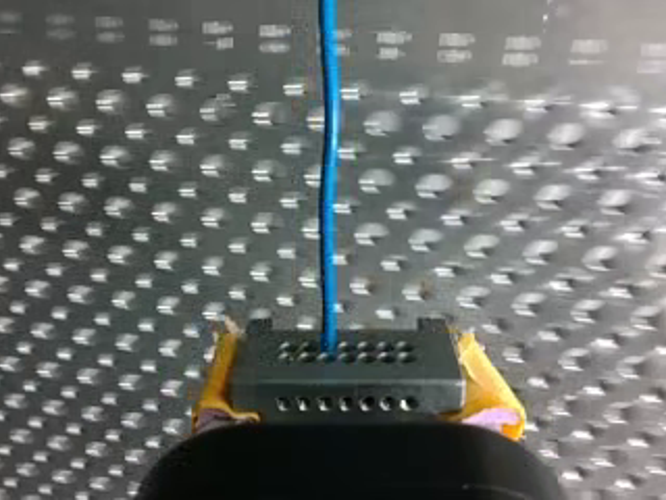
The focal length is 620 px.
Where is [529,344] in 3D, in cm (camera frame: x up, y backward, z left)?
(-3.5, -23.1, -7.3)

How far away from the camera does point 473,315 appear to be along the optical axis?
0.23 metres

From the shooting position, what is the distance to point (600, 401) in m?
0.23

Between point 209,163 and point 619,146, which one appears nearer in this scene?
point 619,146

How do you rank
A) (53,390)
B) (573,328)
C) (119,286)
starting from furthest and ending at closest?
(53,390)
(119,286)
(573,328)

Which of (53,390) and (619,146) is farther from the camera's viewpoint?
(53,390)

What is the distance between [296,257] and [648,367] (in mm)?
134

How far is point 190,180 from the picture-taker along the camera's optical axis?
0.24m

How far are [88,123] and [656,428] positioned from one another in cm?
24.1

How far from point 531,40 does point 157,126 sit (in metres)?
0.13

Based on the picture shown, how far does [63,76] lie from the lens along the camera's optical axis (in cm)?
23.2

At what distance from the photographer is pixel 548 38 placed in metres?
0.20

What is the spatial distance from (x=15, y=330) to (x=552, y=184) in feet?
0.76

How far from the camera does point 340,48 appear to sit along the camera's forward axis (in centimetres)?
20.9

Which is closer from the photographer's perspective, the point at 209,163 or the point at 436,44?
the point at 436,44

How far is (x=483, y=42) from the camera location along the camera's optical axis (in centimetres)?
19.9

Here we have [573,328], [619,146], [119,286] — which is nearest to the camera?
[619,146]

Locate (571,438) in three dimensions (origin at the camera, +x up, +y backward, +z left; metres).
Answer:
(-0.073, -0.241, -0.092)

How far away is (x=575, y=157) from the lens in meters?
0.20

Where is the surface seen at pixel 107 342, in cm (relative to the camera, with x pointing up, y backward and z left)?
(-4.0, -27.1, 9.7)

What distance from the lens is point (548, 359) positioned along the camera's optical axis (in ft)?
0.76

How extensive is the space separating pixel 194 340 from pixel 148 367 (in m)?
0.03
